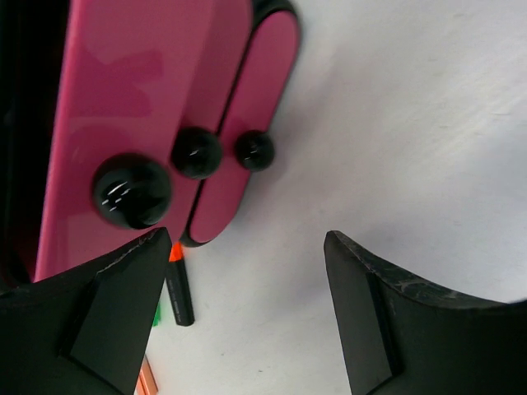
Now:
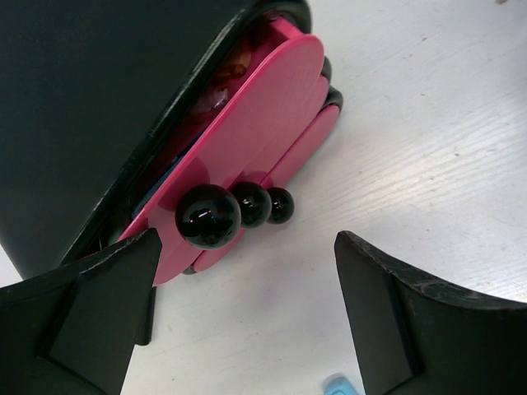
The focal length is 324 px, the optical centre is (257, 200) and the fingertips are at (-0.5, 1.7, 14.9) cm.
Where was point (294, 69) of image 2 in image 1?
out of view
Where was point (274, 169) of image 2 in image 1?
[230, 108]
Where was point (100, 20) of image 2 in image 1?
out of view
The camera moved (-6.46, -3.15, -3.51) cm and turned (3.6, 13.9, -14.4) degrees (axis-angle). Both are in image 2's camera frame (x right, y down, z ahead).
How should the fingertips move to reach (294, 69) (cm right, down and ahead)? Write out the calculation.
In image 1: out of view, so can't triangulate
Depth by eye ≈ 14.1 cm
Right of the camera = (x - centre x) × depth / focal length = (294 - 257) × 14.1 / 324 = 1.6 cm
Down from the camera = (y - centre y) × depth / focal length = (69 - 200) × 14.1 / 324 = -5.7 cm
Offset = (right, down, depth) - fingertips = (1.6, -5.7, 14.1) - (-0.5, 1.7, 14.9) = (2.1, -7.4, -0.8) cm
Between the fingers? no
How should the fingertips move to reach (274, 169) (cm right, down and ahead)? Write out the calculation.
In image 1: (230, 108)
Lens distortion: small
Corrected for the turn = (230, 108) rotated by (-3.6, -13.9, 14.4) degrees = (172, 112)
Shift in x = 172 - 274 = -102 px
Pixels from centre = 172 - 257 = -85 px
Depth = (focal length × move right - pixels from centre × move ahead) / shift = (324 × (-6.46) - (-85) × (-3.51)) / (-102) = (-2093.04 - 298.35) / (-102) = -2391.39 / (-102) = 23.4 cm
Right of the camera = (x - centre x) × depth / focal length = (274 - 257) × 23.4 / 324 = 1.2 cm
Down from the camera = (y - centre y) × depth / focal length = (169 - 200) × 23.4 / 324 = -2.2 cm
Offset = (right, down, depth) - fingertips = (1.2, -2.2, 23.4) - (-0.5, 1.7, 14.9) = (1.7, -3.9, 8.5) cm
Between the fingers? no
